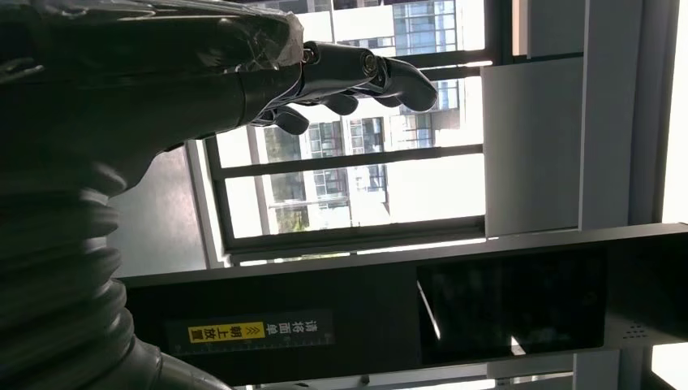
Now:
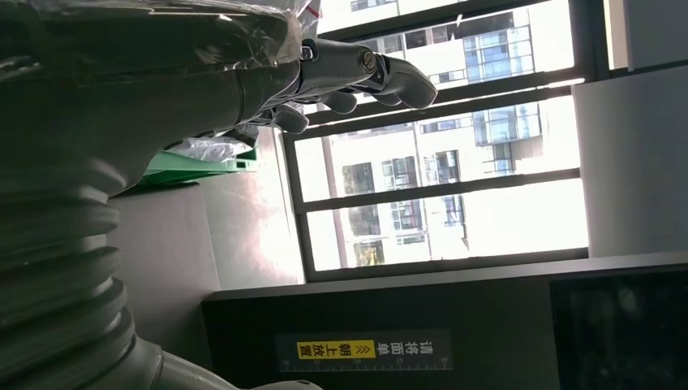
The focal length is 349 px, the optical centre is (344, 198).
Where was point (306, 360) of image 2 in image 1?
[197, 343]
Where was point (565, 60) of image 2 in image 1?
[480, 40]
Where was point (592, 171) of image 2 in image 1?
[495, 145]
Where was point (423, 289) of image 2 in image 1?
[308, 274]
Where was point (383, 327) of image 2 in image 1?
[273, 309]
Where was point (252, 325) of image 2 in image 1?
[142, 312]
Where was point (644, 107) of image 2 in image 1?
[540, 91]
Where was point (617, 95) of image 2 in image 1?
[520, 77]
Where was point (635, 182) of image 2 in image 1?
[528, 157]
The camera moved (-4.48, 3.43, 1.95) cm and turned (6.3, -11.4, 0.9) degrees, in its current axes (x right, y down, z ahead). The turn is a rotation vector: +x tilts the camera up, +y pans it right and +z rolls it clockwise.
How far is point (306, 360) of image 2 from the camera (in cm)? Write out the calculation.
Match in image 1: (197, 343)
Lens distortion: small
Without the rotation = (197, 343) rotated by (-6.3, 11.4, -0.9) degrees = (271, 381)
Disparity in x = 271 - 306 = -35 px
Pixels from centre = 271 - 344 = -73 px
Depth = (focal length * move right - pixels from centre * move ahead) / disparity = (349 * (-4.48) - (-73) * 1.95) / (-35) = (-1563.52 - (-142.35)) / (-35) = -1421.17 / (-35) = 40.6 cm
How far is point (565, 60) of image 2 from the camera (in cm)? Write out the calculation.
Match in image 1: (480, 40)
Lens distortion: small
Without the rotation = (480, 40) rotated by (-6.3, 11.4, -0.9) degrees = (557, 68)
Disparity in x = 557 - 565 = -8 px, too small to triangulate
Depth by eye ≈ 196.0 cm
